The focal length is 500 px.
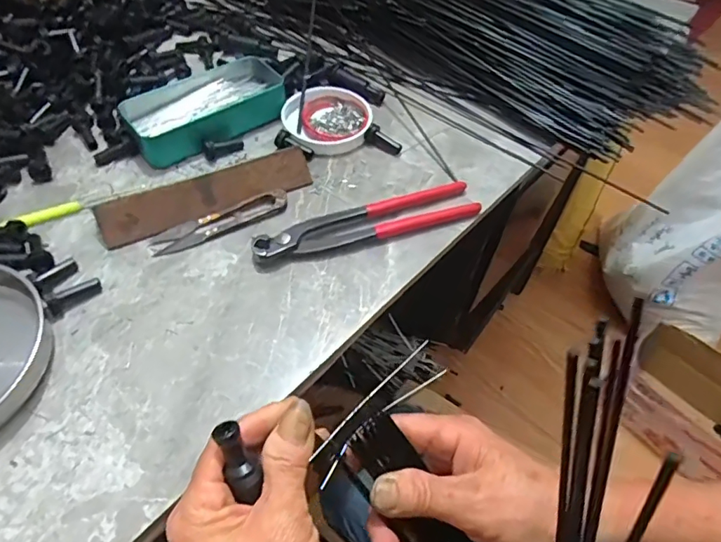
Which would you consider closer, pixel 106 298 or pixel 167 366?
pixel 167 366

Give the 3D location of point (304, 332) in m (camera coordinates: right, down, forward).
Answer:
(-0.041, 0.045, 0.368)

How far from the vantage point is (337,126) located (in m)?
0.51

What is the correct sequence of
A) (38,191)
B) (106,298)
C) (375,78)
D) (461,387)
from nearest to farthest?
(106,298)
(38,191)
(375,78)
(461,387)

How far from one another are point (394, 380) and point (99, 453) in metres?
0.91

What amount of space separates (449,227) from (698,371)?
3.356 ft

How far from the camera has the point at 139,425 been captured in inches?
12.81

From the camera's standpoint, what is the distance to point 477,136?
52.3 cm

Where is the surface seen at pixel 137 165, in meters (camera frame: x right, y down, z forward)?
(-0.212, -0.101, 0.476)

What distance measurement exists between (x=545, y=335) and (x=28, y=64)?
123.7 cm

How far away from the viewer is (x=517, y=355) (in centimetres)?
126.4

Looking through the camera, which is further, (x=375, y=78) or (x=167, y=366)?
(x=375, y=78)

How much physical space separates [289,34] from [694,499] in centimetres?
61.1

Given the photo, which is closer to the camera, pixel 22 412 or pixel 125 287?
pixel 22 412

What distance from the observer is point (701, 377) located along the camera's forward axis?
1.15 m

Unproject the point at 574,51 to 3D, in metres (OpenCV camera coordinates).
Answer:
(0.227, -0.233, 0.530)

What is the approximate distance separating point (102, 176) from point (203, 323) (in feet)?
0.66

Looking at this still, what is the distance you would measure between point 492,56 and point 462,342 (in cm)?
69.4

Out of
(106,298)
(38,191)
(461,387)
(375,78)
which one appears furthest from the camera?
(461,387)

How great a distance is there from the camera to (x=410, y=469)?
0.28 meters

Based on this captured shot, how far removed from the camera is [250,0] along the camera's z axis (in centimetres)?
66.9

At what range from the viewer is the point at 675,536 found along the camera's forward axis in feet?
0.88

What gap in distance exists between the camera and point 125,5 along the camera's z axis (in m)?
0.64
